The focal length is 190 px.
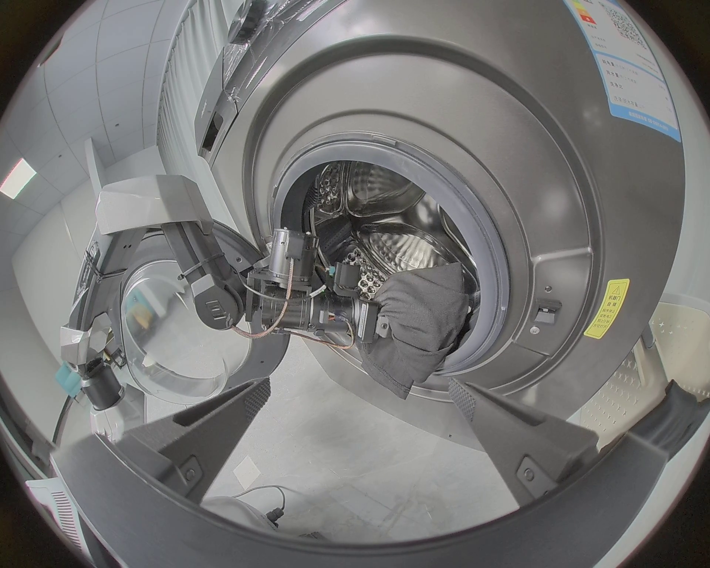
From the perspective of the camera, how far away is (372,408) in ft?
1.711

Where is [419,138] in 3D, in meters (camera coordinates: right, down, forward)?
(0.042, -0.097, 0.106)

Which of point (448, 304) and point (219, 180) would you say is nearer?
point (448, 304)

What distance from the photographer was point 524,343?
0.134 metres

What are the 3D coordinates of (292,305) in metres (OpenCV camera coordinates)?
(-0.072, 0.025, 0.212)

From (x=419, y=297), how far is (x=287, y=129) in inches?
9.32

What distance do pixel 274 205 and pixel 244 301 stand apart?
5.24 inches

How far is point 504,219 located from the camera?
103 millimetres

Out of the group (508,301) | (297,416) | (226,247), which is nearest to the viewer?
(508,301)

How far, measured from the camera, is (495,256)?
11.7cm

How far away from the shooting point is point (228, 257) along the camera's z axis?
0.292 meters

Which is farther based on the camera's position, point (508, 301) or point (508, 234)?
point (508, 301)

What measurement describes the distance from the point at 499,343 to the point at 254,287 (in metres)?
0.264

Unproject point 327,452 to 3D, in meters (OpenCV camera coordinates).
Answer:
(-0.080, 0.483, 0.435)

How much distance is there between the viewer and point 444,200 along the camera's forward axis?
0.387 feet

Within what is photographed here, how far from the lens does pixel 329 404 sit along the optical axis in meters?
0.573

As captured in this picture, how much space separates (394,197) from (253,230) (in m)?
0.322

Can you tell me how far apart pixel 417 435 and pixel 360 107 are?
25.02 inches

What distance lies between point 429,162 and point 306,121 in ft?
0.399

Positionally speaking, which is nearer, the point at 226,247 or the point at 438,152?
the point at 438,152

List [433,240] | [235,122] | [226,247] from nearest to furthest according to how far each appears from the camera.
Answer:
[235,122] < [226,247] < [433,240]

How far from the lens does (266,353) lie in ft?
1.273

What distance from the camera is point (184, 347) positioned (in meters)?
0.325
